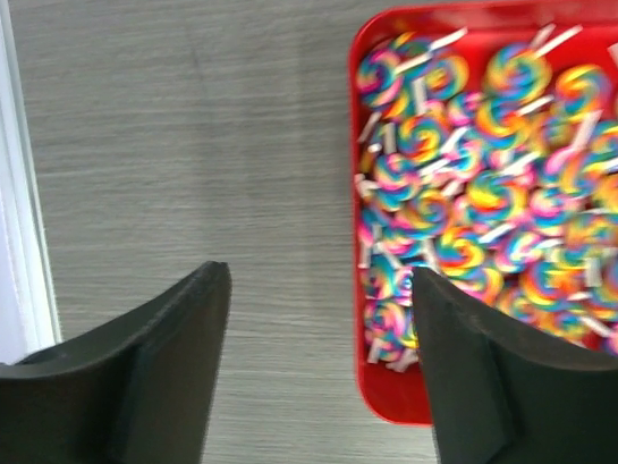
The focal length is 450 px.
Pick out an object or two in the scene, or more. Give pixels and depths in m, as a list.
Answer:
- red tray [387, 404]: 0.221 m

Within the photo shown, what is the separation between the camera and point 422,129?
21.7cm

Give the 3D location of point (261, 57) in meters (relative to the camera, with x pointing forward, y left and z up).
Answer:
(0.243, 0.026, 0.096)

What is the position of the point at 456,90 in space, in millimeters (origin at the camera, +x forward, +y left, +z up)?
(216, -73, 70)

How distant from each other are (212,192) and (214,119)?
4.2 centimetres

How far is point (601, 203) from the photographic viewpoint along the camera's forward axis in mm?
211

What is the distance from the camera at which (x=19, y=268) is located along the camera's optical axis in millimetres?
304

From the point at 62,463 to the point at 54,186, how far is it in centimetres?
26.1

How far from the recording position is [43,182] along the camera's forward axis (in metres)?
0.28

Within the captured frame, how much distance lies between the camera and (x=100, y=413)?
0.216 feet

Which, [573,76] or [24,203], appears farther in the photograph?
[24,203]

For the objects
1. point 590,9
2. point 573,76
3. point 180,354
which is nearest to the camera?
point 180,354

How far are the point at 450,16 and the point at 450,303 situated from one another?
0.15 metres

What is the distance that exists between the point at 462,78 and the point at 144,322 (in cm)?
18.8

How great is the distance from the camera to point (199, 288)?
11.8 cm

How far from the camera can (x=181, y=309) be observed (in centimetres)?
10.3

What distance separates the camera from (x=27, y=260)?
11.82 inches

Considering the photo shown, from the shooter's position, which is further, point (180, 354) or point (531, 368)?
point (180, 354)
